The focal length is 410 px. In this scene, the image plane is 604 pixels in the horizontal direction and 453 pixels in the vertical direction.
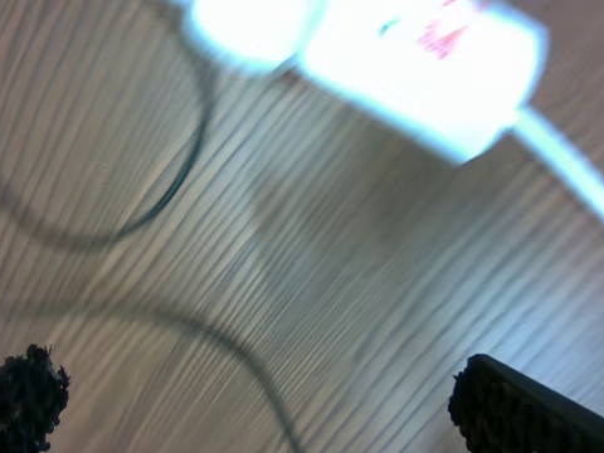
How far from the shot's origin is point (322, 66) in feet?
0.658

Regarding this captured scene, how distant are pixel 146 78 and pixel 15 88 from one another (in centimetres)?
8.8

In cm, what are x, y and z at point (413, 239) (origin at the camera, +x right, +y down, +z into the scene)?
(6.3, 0.8, 24.1)

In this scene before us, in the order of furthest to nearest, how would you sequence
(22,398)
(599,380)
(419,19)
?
1. (599,380)
2. (419,19)
3. (22,398)

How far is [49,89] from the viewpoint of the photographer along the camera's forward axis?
237 mm

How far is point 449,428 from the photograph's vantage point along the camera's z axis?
264 millimetres

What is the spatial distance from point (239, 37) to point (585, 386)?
0.272 meters

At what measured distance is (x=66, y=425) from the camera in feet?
0.940

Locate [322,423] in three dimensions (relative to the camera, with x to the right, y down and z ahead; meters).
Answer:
(0.013, 0.129, 0.270)

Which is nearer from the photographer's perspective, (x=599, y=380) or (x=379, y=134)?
(x=379, y=134)

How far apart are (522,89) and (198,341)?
9.07 inches

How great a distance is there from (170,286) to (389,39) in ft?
0.621

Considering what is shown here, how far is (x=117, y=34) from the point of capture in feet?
0.747

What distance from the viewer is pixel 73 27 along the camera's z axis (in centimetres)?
22.8

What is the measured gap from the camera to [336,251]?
9.67 inches

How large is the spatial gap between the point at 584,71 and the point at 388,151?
0.338ft

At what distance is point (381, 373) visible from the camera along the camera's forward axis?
26.0 centimetres

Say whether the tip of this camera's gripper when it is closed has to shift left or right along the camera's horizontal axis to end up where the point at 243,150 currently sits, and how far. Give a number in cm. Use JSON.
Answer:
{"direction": "left", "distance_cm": 2.6}

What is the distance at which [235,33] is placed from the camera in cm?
17.5

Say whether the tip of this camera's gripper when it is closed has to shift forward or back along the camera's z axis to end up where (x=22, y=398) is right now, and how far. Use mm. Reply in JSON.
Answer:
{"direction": "back", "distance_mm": 21}

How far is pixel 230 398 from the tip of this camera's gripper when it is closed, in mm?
199

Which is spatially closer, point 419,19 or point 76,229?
point 419,19

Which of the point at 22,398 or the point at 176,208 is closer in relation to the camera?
the point at 22,398

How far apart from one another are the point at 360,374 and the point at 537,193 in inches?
5.77

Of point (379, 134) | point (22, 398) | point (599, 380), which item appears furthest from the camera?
point (599, 380)

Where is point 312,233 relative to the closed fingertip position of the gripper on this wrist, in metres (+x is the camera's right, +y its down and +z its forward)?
(0.014, -0.030, 0.150)

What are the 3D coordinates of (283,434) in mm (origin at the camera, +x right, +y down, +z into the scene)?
(-13, 140, 274)
